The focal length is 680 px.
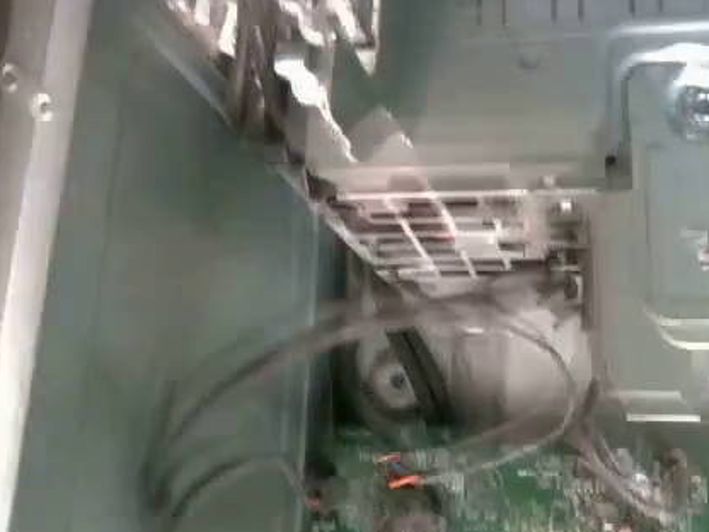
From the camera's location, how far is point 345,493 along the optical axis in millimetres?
227

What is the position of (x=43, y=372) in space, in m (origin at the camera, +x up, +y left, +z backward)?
(-0.020, 0.059, -0.133)

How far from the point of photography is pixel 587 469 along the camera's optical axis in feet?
0.69

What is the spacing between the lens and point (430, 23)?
6.42 inches

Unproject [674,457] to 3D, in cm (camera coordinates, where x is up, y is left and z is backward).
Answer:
(-6.2, -10.3, -20.5)

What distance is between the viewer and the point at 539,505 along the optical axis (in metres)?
0.21

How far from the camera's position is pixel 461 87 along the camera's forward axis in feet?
0.52

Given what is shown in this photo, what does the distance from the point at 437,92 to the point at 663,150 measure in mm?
53

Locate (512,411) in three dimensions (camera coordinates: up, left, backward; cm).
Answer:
(-4.9, -5.3, -21.9)

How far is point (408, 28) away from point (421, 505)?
14.8cm

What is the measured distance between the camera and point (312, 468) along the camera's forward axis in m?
0.23

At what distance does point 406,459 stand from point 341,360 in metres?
0.04

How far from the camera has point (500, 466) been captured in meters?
0.22

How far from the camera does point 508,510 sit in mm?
214

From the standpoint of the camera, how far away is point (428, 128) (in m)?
0.16
